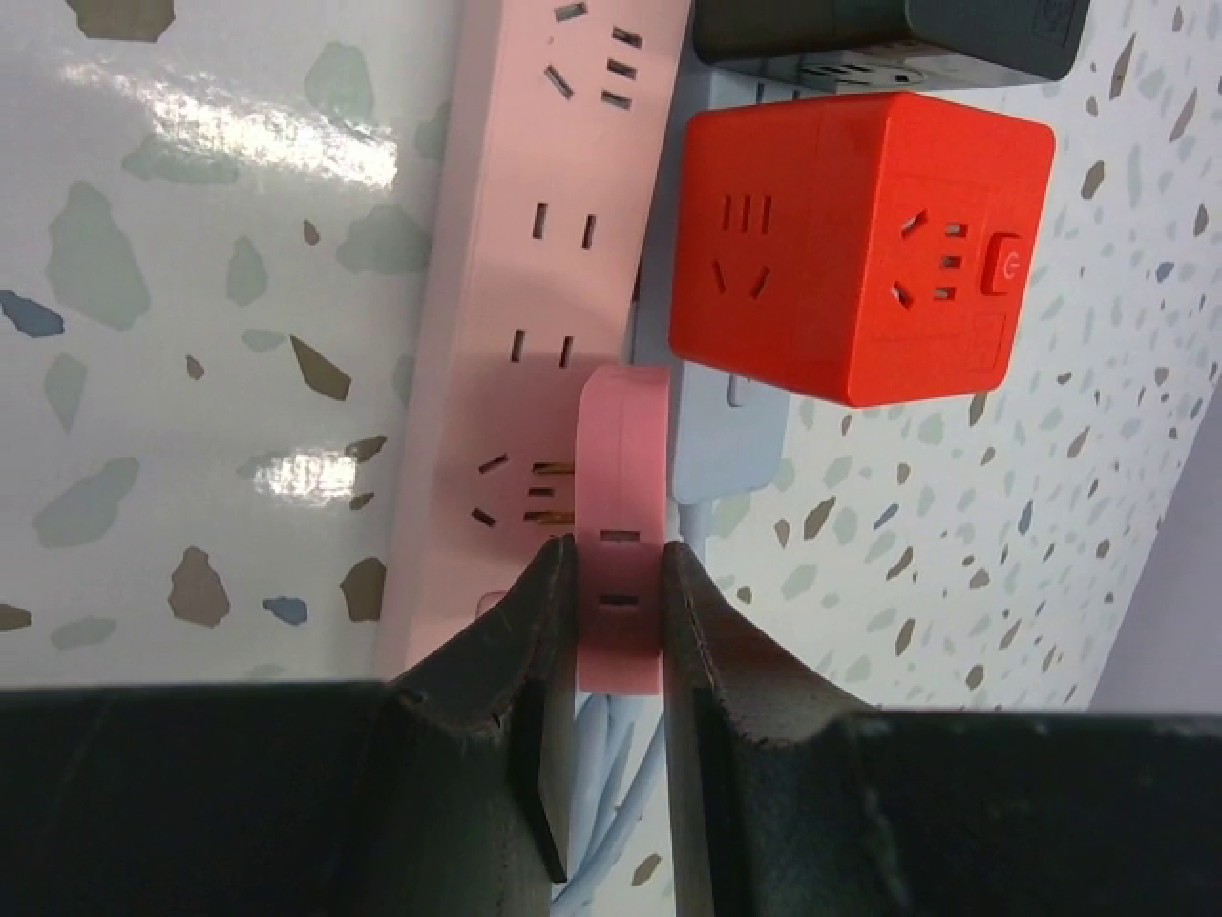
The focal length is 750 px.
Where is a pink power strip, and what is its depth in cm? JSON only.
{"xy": [566, 85], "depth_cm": 15.7}
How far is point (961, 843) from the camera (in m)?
0.030
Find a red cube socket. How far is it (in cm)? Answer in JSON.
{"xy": [860, 230], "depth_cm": 14.0}
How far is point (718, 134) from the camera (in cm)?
16.8
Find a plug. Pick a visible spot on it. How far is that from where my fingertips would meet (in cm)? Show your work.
Where the fingertips would meet: at (619, 560), depth: about 14.9 cm
Plug: at (829, 46), depth: about 14.4 cm
Forward = object depth - fingertip depth = 14.4 - 14.9 = -0.5 cm
Right of the fingertips: about 4.1 cm
Down from the fingertips: about -10.0 cm
Distance = sqrt(forward^2 + right^2 + down^2) = sqrt((-0.5)^2 + 4.1^2 + (-10.0)^2) = 10.8 cm
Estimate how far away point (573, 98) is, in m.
0.159
